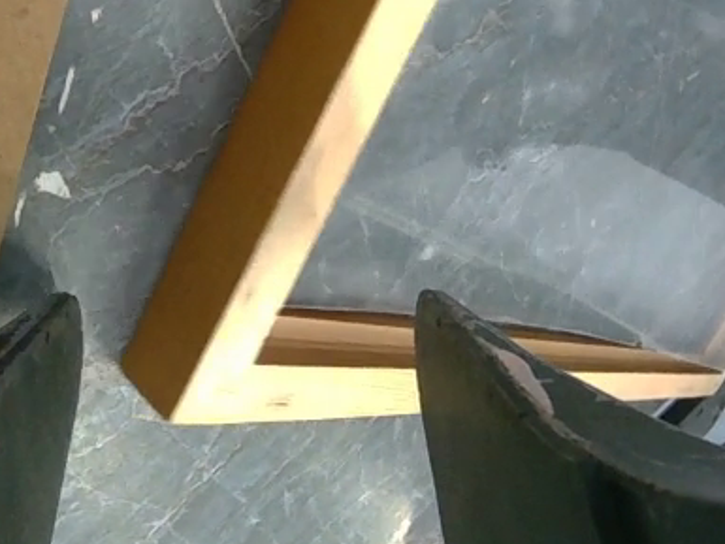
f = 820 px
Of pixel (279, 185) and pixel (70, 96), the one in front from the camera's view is pixel (70, 96).
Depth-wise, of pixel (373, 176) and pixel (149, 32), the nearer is pixel (149, 32).
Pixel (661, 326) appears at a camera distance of 44.0 cm.
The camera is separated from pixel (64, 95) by 12.6 cm.
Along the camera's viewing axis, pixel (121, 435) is 18.1 cm out.
